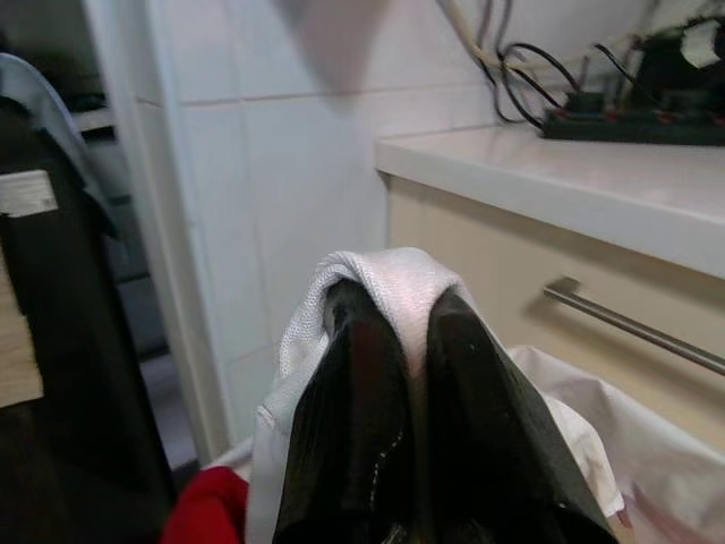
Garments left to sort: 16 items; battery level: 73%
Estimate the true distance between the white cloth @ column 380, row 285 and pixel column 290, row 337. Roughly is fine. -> 34 mm
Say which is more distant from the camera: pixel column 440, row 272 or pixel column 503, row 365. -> Pixel column 440, row 272
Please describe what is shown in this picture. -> A dark gripper holds a piece of white fabric beside a counter with a cream-coloured drawer, in front of a white tiled wall.
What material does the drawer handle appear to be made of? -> The drawer handle appears to be made of metal.
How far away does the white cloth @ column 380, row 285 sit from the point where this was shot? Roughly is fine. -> 84 mm
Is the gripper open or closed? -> The gripper appears to be closed on the fabric.
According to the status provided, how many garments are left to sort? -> 16 items
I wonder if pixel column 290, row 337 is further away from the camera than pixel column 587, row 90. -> No
